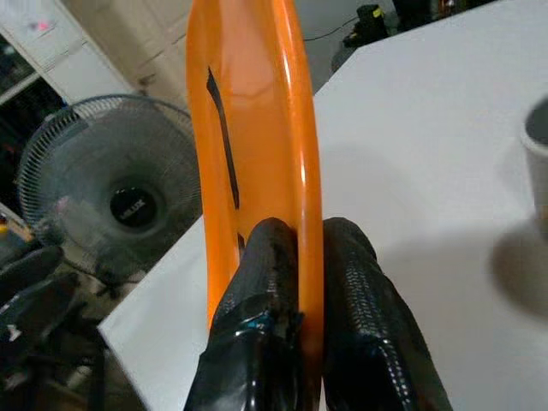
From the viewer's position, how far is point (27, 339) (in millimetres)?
195

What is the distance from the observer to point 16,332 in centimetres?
19.2

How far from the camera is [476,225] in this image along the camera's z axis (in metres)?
0.268

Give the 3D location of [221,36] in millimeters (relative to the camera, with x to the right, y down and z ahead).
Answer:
(-23, -74, 154)

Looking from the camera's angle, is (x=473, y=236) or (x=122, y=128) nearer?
(x=473, y=236)

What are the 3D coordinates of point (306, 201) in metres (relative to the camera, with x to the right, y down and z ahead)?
(0.006, 0.000, 0.065)

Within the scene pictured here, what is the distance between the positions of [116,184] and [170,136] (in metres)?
0.154

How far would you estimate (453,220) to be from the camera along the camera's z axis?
0.284 m

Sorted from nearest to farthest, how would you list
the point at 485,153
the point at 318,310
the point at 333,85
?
1. the point at 318,310
2. the point at 485,153
3. the point at 333,85

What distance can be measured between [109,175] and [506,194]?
2.322ft

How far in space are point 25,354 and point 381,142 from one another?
0.392 metres

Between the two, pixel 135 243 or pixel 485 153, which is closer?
pixel 485 153

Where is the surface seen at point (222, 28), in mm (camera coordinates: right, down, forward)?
(-22, -76, 151)

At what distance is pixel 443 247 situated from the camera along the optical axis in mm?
271

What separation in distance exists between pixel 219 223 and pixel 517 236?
20.6cm

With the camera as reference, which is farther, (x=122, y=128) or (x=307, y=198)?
(x=122, y=128)

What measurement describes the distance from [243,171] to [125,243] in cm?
70.4

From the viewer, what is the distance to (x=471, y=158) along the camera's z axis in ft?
1.060

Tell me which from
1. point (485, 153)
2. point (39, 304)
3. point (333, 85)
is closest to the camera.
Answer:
point (39, 304)

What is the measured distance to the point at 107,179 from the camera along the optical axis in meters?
0.738

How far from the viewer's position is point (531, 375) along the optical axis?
183 millimetres

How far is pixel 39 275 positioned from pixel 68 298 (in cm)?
7.8

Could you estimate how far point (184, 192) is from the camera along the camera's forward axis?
78.4cm
